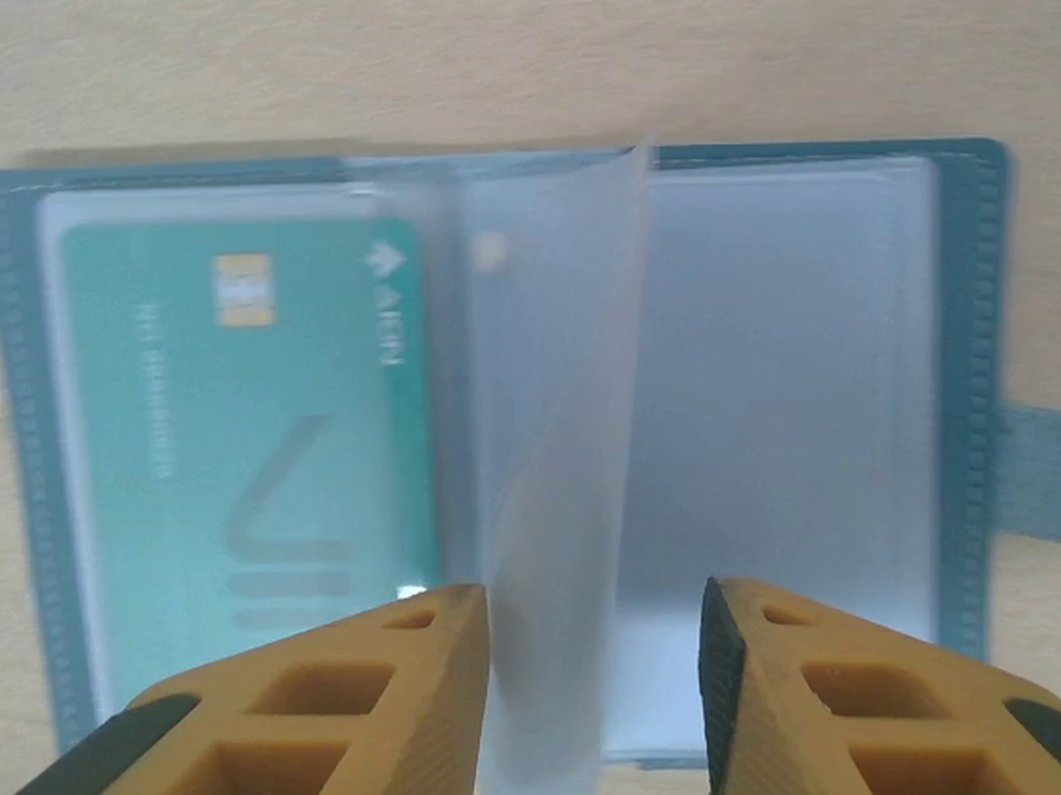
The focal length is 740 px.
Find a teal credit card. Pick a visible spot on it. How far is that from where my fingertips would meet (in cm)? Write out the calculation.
Where the fingertips would meet: at (600, 616), depth ≈ 9.4 cm
Teal credit card: at (239, 355), depth ≈ 11.5 cm
Forward = object depth - fingertip depth = 11.5 - 9.4 = 2.1 cm
Right of the fingertips ≈ -5.7 cm
Down from the fingertips ≈ -3.3 cm
Straight-line distance = sqrt(forward^2 + right^2 + down^2) = sqrt(2.1^2 + (-5.7)^2 + (-3.3)^2) = 6.9 cm
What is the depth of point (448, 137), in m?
0.118
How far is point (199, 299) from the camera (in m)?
0.115
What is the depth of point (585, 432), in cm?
11.6
